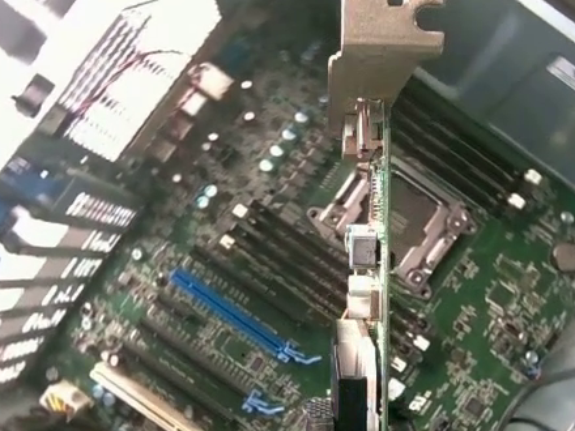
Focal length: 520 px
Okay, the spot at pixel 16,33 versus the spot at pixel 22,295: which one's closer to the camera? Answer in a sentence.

The spot at pixel 22,295 is closer to the camera.

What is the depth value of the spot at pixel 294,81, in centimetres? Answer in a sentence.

I'd estimate 36.9 cm.

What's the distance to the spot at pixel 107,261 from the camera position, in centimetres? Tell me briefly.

Approximately 36.6 cm.

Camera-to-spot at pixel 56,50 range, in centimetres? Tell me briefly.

Close to 22.1 cm.

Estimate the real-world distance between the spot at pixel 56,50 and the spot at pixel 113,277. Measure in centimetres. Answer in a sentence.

It's about 18.1 cm.

